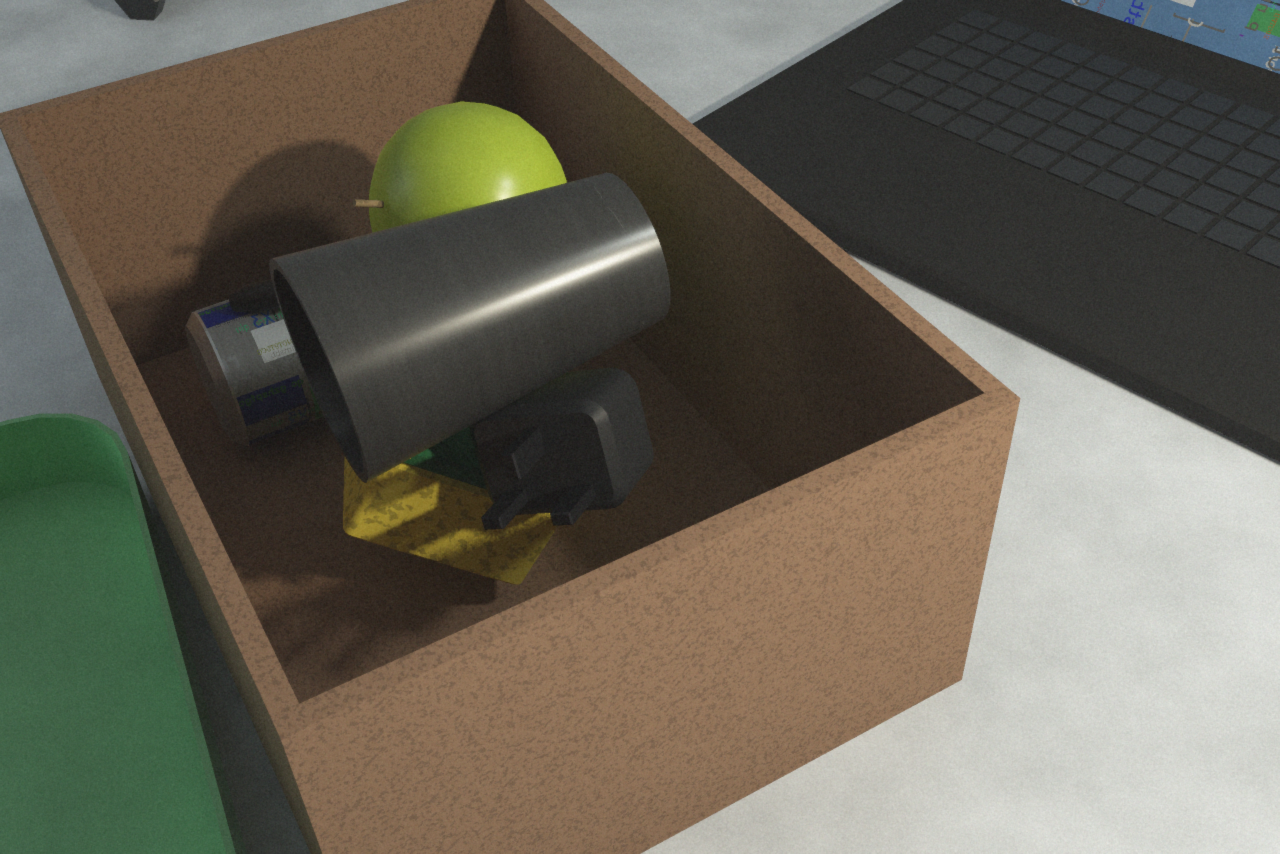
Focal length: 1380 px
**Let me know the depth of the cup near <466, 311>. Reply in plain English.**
Relative to the camera, the cup near <466, 311> sits at a depth of 363 mm.

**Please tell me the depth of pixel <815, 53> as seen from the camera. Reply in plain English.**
From the lens, pixel <815, 53> is about 715 mm away.

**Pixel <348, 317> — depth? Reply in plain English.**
The camera is separated from pixel <348, 317> by 352 mm.

